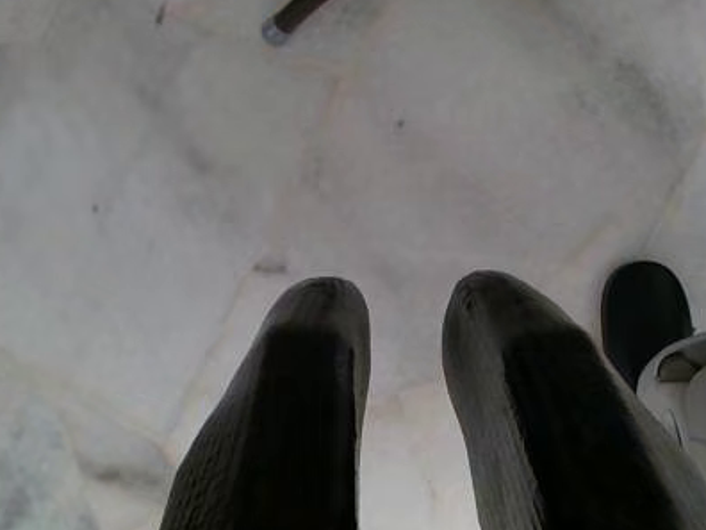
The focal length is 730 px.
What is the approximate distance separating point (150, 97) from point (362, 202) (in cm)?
25.1

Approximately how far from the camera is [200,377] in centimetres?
71.8

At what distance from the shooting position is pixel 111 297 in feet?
2.44

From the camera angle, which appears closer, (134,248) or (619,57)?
(619,57)

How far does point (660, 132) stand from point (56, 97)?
2.002 ft

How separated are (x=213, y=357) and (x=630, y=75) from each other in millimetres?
472

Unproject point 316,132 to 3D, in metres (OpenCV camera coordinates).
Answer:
(-0.035, -0.128, 0.702)

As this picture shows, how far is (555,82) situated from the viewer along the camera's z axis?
658 millimetres

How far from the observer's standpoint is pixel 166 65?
0.74 m

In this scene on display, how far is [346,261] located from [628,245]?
0.26 metres

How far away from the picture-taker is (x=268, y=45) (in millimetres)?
717

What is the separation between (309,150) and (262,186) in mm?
58

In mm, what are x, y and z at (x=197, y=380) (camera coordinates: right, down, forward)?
(-154, 115, 718)

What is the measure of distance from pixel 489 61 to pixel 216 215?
0.989 ft

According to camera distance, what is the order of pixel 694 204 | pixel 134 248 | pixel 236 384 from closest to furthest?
pixel 236 384, pixel 694 204, pixel 134 248

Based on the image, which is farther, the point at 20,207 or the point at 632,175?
the point at 20,207

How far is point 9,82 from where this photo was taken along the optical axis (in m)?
0.79

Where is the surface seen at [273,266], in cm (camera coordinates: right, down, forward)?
(-7.7, 0.2, 70.6)

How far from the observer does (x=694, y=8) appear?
25.10 inches

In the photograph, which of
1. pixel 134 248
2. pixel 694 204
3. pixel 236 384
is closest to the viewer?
pixel 236 384

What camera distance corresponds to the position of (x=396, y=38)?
0.69m

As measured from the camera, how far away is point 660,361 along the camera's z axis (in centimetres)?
49.3

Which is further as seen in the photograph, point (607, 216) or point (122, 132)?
point (122, 132)
